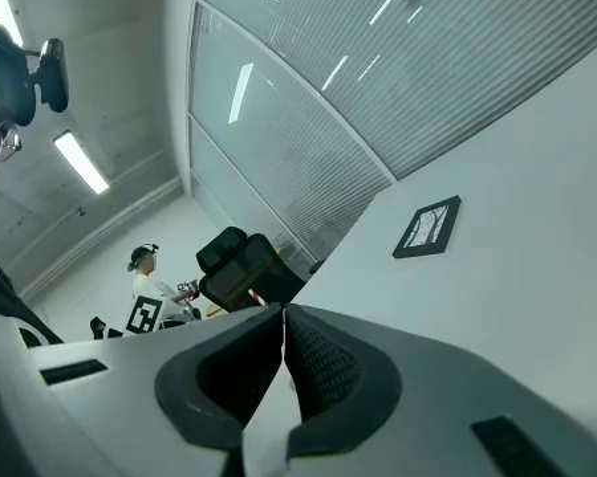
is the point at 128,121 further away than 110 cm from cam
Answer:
yes
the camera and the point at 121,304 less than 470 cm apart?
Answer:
yes
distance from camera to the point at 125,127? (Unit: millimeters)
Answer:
2046 mm
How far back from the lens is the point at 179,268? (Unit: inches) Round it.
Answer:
122 in
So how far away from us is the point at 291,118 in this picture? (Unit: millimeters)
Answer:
985 mm
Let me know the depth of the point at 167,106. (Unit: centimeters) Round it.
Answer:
172 cm
